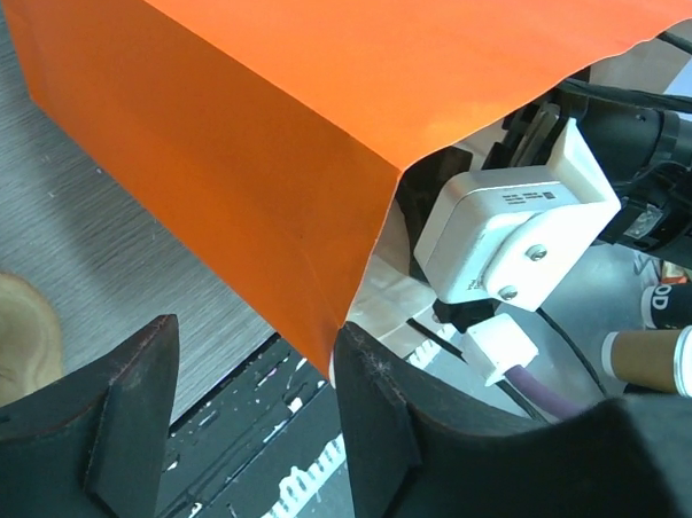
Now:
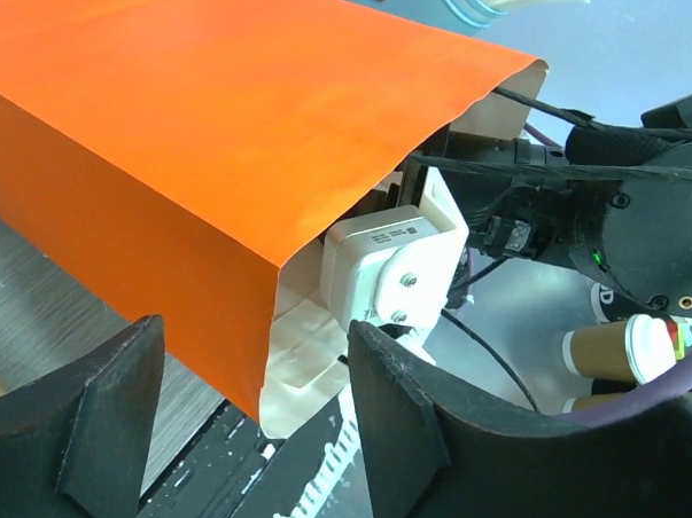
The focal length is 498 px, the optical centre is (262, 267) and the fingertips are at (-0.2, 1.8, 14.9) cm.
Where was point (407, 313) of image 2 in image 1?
[519, 290]
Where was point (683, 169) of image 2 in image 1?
out of view
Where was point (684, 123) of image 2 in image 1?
out of view
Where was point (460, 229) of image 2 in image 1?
[610, 202]
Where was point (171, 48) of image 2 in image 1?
out of view
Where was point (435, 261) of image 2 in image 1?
[570, 236]
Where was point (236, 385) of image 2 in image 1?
[302, 326]
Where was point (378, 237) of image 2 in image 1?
[509, 197]
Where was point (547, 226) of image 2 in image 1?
[684, 215]
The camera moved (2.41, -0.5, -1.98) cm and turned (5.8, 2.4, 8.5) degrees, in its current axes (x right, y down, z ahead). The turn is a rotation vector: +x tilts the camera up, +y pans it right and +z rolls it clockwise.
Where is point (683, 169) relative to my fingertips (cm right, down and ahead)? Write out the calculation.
In image 1: out of view, so can't triangulate
Estimated depth ≈ 15.0 cm
Right of the camera ≈ 12.9 cm
Down from the camera ≈ -3.0 cm
From the fingertips = (right, down, depth) − fingertips = (12.9, -3.0, 15.0) − (-0.2, 1.8, 14.9) = (13.1, -4.8, 0.1) cm
If I closed now, would that point be between the fingertips? no
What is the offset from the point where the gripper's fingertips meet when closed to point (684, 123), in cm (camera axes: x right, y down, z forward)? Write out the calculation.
In image 1: out of view, so can't triangulate
Estimated depth ≈ 20.5 cm
Right of the camera ≈ 17.7 cm
Down from the camera ≈ -6.1 cm
From the fingertips = (right, down, depth) − fingertips = (17.7, -6.1, 20.5) − (-0.2, 1.8, 14.9) = (17.9, -7.9, 5.6) cm
If I closed now, would that point be between the fingertips? no
